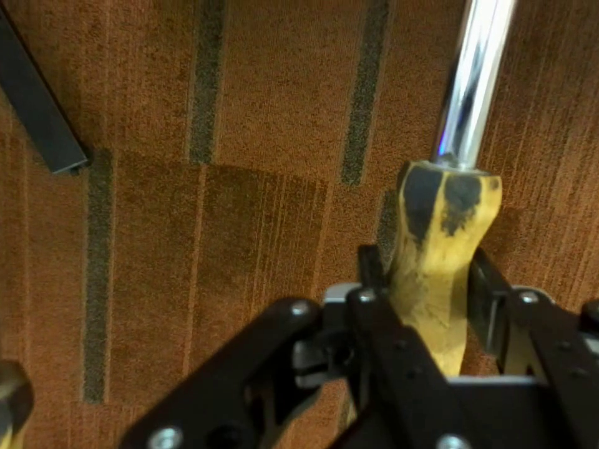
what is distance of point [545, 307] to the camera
About 11.9 centimeters
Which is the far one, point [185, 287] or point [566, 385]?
Point [185, 287]
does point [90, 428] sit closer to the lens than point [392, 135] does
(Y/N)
N
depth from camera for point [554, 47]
About 93.4 centimeters
